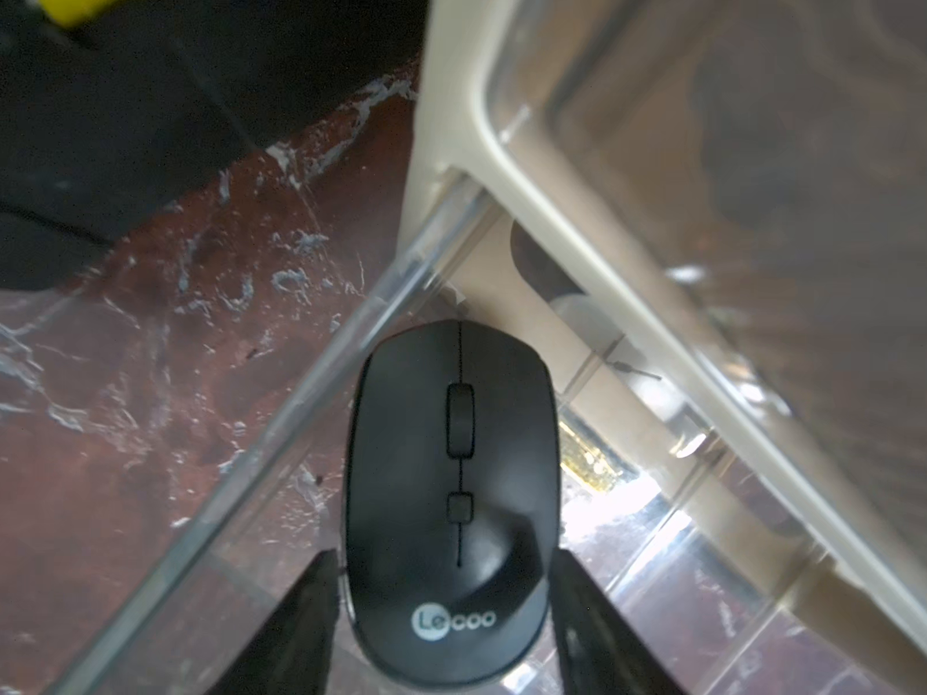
In this camera frame, is the black mouse at column 452, row 469 above or below where the gripper is pointing, i.e. should it move up or down? -> up
From this vantage point, how far off is the black mouse at column 452, row 469 (meters)? Digits only. -> 0.097
